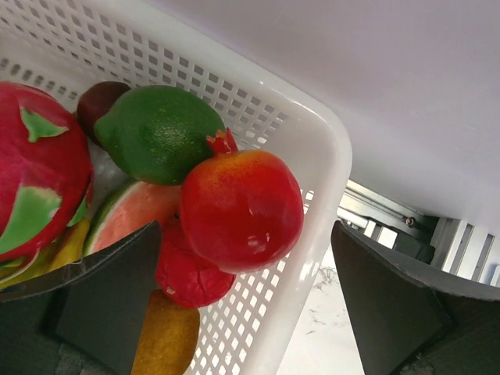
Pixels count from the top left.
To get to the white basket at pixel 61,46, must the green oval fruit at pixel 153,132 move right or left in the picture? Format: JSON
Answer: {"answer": "left"}
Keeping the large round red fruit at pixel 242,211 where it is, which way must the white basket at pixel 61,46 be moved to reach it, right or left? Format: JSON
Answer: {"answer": "right"}
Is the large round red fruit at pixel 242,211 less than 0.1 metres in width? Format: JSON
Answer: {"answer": true}
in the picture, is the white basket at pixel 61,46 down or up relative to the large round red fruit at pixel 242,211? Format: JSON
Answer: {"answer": "up"}
